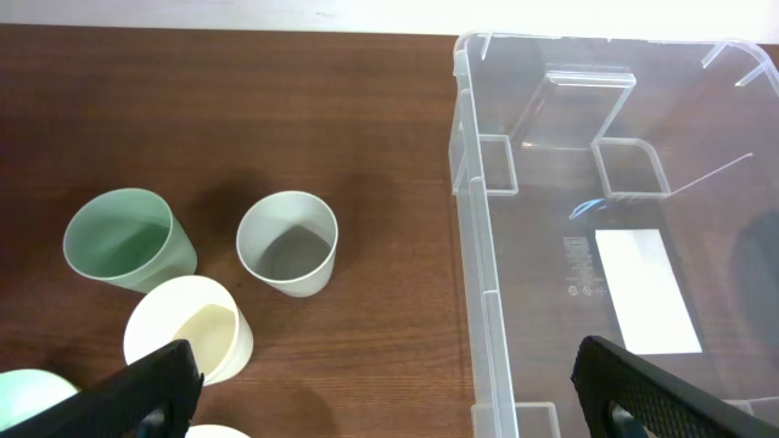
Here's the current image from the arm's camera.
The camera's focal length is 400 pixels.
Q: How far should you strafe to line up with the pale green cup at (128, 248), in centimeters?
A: left: 24cm
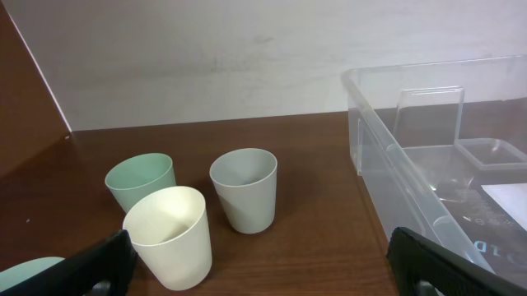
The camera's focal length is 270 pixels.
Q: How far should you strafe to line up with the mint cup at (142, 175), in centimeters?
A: left: 16cm
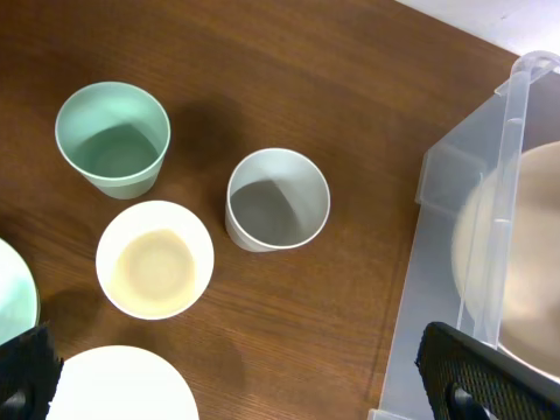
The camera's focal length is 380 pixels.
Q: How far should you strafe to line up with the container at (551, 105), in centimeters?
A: right: 27cm
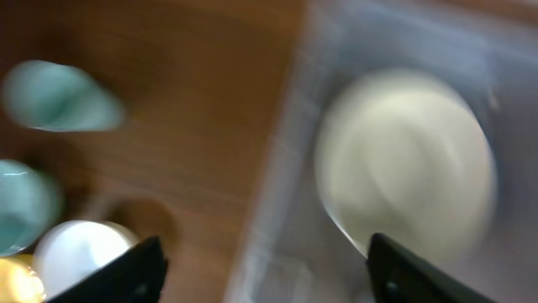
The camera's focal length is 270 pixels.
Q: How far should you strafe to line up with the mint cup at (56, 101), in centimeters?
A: left: 28cm
